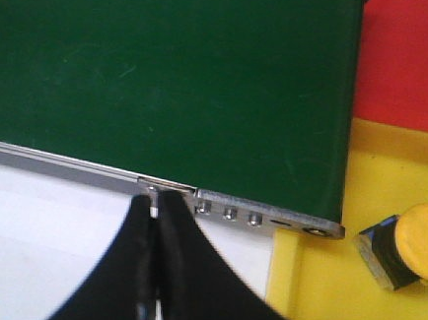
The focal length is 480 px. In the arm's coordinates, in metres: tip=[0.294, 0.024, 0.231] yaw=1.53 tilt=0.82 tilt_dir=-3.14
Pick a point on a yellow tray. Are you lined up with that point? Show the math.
Yellow tray: at (314, 289)
Going straight down, the gripper lands at: (178, 289)
Offset right in the image ~ 0.084 m
Offset up in the image ~ 0.005 m
Image right, in the arm's axes = (cos(yaw), sin(yaw)) = (cos(1.53), sin(1.53)) = (0.041, 0.999)
Image up, in the arm's axes = (-sin(yaw), cos(yaw)) = (-0.999, 0.041)
Move = offset right * image right + offset up * image up = 0.084 * (0.041, 0.999) + 0.005 * (-0.999, 0.041) = (-0.002, 0.084) m
Target = tip + move = (0.294, 0.024) + (-0.002, 0.084) = (0.292, 0.108) m
Length of the move = sqrt((-0.002)**2 + 0.084**2) = 0.084 m
Lined up (within 0.02 m)? 0.084 >= 0.02, so no
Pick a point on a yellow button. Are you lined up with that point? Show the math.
Yellow button: at (422, 244)
Going straight down, the gripper lands at: (178, 289)
Offset right in the image ~ 0.121 m
Offset up in the image ~ 0.019 m
Image right, in the arm's axes = (cos(yaw), sin(yaw)) = (cos(1.53), sin(1.53)) = (0.041, 0.999)
Image up, in the arm's axes = (-sin(yaw), cos(yaw)) = (-0.999, 0.041)
Move = offset right * image right + offset up * image up = 0.121 * (0.041, 0.999) + 0.019 * (-0.999, 0.041) = (-0.014, 0.122) m
Target = tip + move = (0.294, 0.024) + (-0.014, 0.122) = (0.280, 0.146) m
Length of the move = sqrt((-0.014)**2 + 0.122**2) = 0.123 m
Lined up (within 0.02 m)? 0.123 >= 0.02, so no
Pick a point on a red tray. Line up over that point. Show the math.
Red tray: at (422, 4)
Going straight down, the gripper lands at: (178, 289)
Offset right in the image ~ 0.195 m
Offset up in the image ~ 0.209 m
Image right, in the arm's axes = (cos(yaw), sin(yaw)) = (cos(1.53), sin(1.53)) = (0.041, 0.999)
Image up, in the arm's axes = (-sin(yaw), cos(yaw)) = (-0.999, 0.041)
Move = offset right * image right + offset up * image up = 0.195 * (0.041, 0.999) + 0.209 * (-0.999, 0.041) = (-0.201, 0.203) m
Target = tip + move = (0.294, 0.024) + (-0.201, 0.203) = (0.093, 0.227) m
Length of the move = sqrt((-0.201)**2 + 0.203**2) = 0.286 m
Lined up before moving (within 0.02 m)? 0.286 >= 0.02, so no
